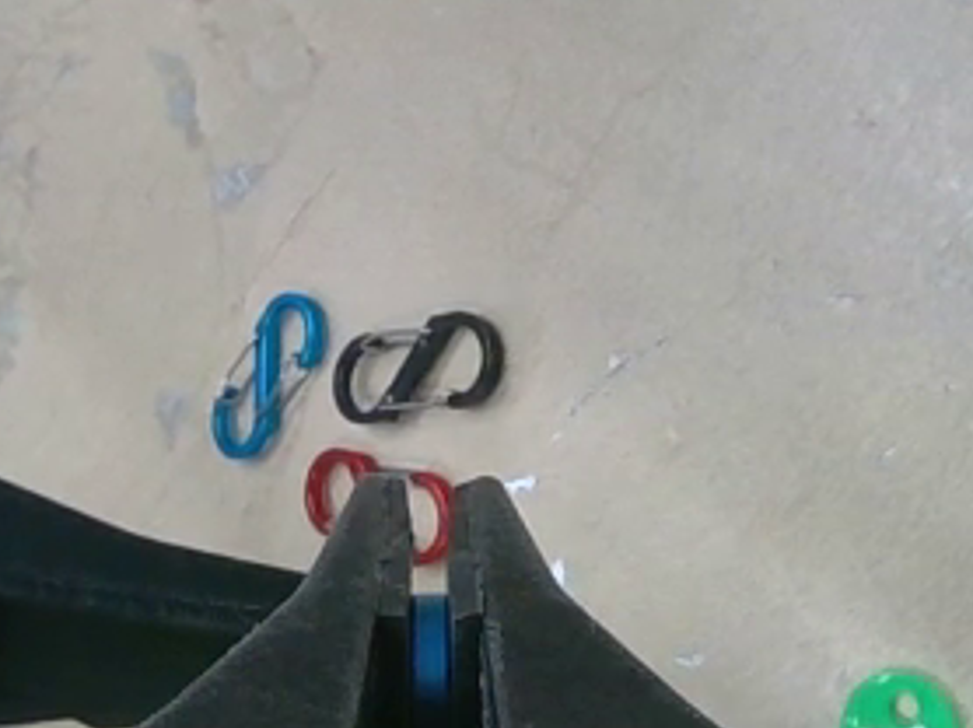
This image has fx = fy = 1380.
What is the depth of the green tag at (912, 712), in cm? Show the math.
Actual size ≈ 1.9 cm
Endpoints: (845, 712), (957, 712)
Size in the image = 957 - 845 = 112 px
Distance = focal length * actual size / size in the image = 1380 * 1.9 / 112 = 23.4 cm
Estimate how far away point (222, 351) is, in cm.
38.6
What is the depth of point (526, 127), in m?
0.308
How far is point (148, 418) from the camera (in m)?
0.411
